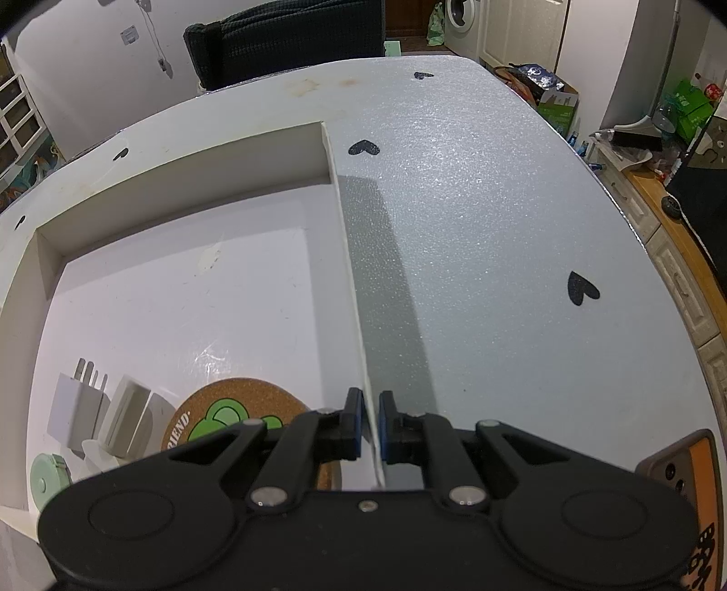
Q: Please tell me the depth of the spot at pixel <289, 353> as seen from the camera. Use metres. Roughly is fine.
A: About 0.18 m.
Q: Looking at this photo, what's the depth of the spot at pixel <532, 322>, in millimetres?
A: About 183 mm.
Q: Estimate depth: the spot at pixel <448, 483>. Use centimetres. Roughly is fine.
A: About 6 cm.
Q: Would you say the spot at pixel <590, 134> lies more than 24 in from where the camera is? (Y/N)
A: Y.
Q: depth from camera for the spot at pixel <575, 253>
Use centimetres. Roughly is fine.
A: About 21 cm.
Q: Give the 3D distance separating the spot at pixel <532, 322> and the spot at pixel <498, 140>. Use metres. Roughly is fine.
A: About 0.19 m.
